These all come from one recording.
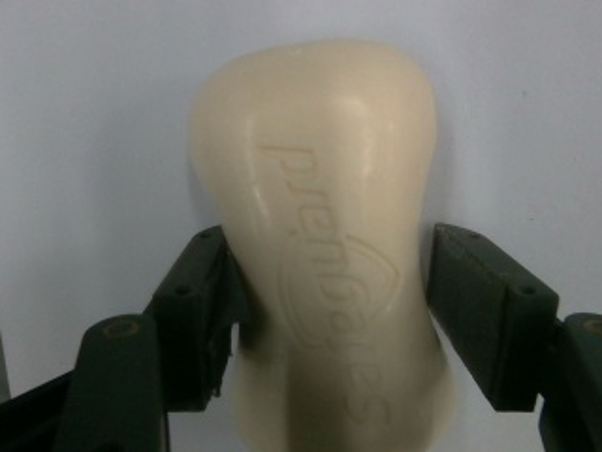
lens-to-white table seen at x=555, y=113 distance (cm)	11
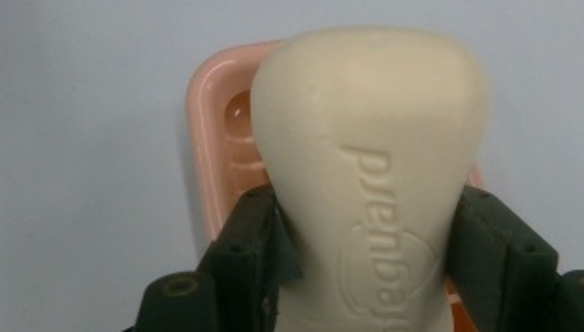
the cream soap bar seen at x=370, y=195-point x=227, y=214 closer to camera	cream soap bar seen at x=370, y=195
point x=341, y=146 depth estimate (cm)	8
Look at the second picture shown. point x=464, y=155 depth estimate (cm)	8
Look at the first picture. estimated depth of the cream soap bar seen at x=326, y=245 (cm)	8
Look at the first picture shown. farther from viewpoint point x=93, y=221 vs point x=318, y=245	point x=93, y=221
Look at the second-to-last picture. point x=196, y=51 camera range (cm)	10
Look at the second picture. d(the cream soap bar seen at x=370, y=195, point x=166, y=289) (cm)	4
